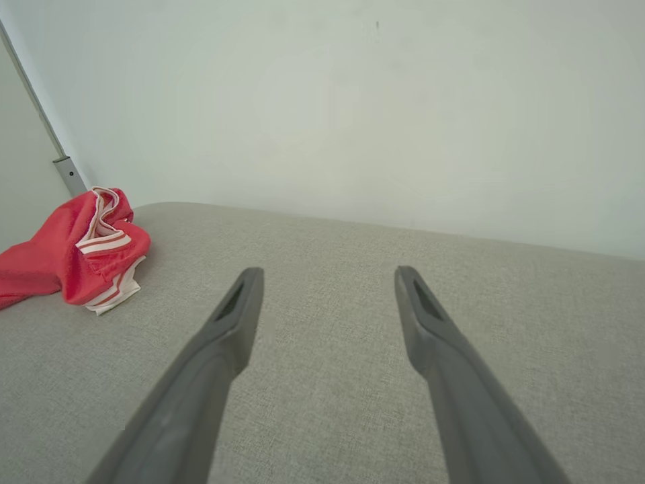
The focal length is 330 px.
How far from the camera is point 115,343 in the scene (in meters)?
0.31

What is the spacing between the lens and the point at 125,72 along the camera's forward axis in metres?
0.70

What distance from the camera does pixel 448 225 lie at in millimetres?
563

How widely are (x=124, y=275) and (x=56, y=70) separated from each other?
763mm

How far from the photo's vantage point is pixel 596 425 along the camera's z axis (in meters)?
0.19

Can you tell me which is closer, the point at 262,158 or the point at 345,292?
the point at 345,292

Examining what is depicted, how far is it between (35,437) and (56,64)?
88.7 cm

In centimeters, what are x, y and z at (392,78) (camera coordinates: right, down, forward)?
(10.4, -24.3, 48.2)

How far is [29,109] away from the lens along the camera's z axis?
32.98 inches

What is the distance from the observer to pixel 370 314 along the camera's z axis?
0.29 metres

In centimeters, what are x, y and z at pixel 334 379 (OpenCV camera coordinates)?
(0.9, 10.2, 24.4)

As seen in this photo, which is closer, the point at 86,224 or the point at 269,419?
the point at 269,419

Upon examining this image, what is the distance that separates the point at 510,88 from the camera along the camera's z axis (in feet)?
1.39

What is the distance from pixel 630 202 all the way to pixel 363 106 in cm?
40.8

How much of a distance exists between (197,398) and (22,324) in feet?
1.38

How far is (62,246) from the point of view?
392mm

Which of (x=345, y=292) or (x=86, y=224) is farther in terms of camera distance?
(x=86, y=224)

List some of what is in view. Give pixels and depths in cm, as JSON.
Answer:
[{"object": "garment", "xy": [54, 259], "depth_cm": 37.6}]
